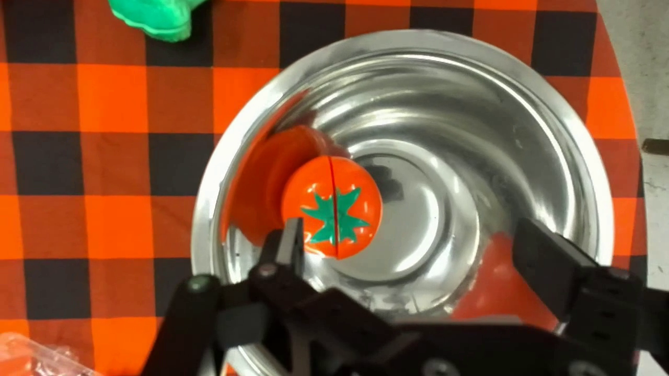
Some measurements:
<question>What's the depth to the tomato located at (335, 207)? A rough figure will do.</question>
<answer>Approximately 8 inches</answer>
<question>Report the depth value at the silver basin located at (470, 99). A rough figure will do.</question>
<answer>Approximately 8 inches</answer>
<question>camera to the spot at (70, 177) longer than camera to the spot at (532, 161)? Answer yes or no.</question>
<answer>Yes</answer>
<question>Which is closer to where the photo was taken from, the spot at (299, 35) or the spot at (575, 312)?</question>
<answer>The spot at (575, 312)</answer>
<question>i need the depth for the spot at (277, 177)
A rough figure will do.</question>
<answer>Approximately 9 inches</answer>
